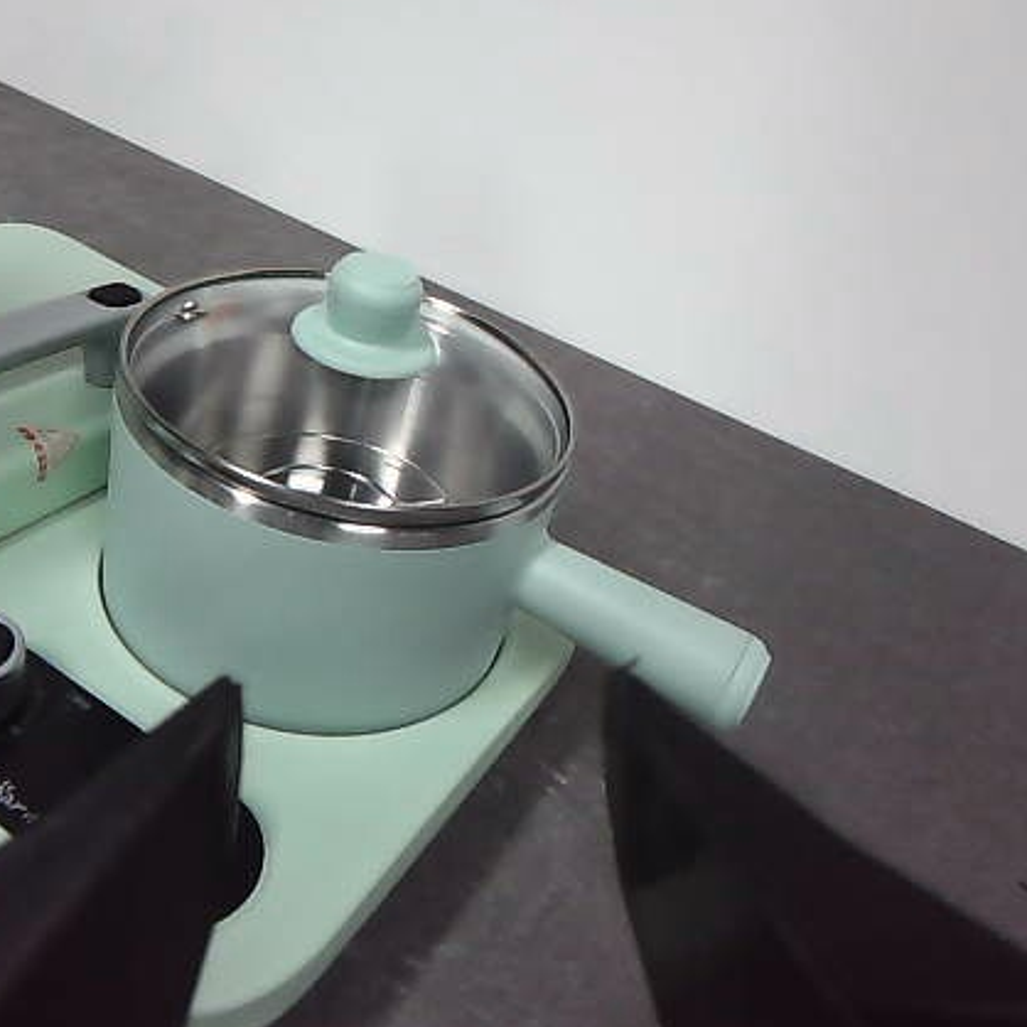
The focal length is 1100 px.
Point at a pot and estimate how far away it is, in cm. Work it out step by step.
Location: (342, 450)
Edge pixels: (428, 299), (436, 712)
Size in the image = √((436 − 428)² + (712 − 299)²) = 413 px
Actual size ≈ 15.1 cm
Distance = focal length × actual size ÷ size in the image = 1100 × 15.1 ÷ 413 = 40.2 cm
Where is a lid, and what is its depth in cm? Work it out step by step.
Location: (355, 364)
Edge pixels: (123, 368), (570, 424)
Size in the image = √((570 − 123)² + (424 − 368)²) = 450 px
Actual size ≈ 15.2 cm
Distance = focal length × actual size ÷ size in the image = 1100 × 15.2 ÷ 450 = 37.2 cm
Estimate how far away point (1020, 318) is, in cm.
65.1
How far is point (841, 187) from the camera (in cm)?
67.4
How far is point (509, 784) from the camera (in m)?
0.436
